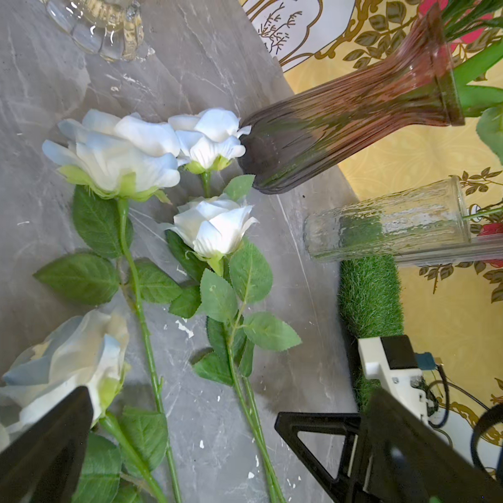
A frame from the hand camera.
Question: The green stem located at (x=120, y=201) would fall on which page of a book spread, right or left, if the image is printed as-is?
1: left 2: right
Answer: 1

Question: If the green stem located at (x=120, y=201) were pushed directly toward the centre of the photo, which way would it move in the image, left or right?
1: right 2: left
Answer: 1

